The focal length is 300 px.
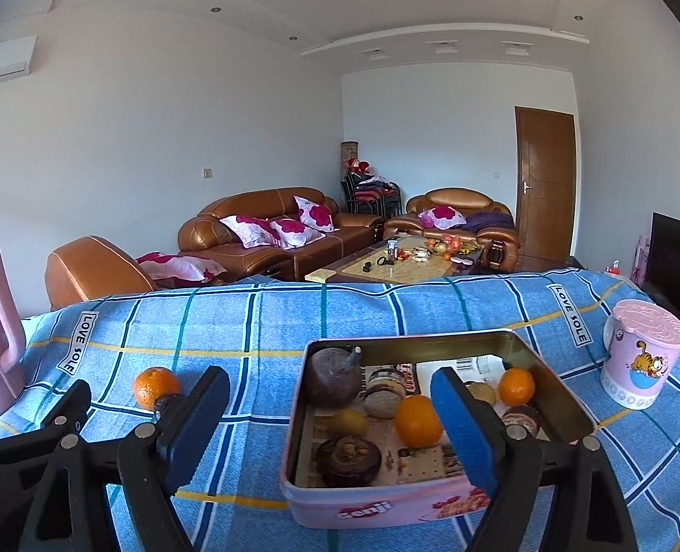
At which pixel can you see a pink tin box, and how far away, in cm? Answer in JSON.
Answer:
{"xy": [387, 506], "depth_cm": 11.5}

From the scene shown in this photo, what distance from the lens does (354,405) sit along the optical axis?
0.23 m

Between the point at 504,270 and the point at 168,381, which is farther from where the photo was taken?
the point at 504,270

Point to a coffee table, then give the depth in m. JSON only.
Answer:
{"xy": [402, 267], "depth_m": 1.641}

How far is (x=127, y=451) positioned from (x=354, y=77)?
5.10 metres

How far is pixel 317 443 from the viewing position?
0.19 meters

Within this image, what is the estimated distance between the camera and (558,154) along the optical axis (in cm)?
301.6

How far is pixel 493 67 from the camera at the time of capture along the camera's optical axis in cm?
301.6

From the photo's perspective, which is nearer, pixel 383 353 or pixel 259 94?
pixel 383 353

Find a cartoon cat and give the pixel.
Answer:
(643, 353)

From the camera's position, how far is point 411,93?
3703 millimetres

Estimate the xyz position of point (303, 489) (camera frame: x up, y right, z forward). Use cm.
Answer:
(-10.2, -1.6, 11.3)

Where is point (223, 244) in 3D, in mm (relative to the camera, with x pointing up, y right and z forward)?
(253, -917, 2201)

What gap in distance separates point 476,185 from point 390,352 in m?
4.14

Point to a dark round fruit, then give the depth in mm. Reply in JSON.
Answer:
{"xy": [333, 378], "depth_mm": 213}

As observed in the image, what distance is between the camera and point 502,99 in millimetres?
3145

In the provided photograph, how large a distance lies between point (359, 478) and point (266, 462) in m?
0.07

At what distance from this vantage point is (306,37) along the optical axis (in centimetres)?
279.5

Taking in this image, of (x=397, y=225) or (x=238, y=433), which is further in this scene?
(x=397, y=225)

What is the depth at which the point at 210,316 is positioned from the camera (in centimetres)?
30.0

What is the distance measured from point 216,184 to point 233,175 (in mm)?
240
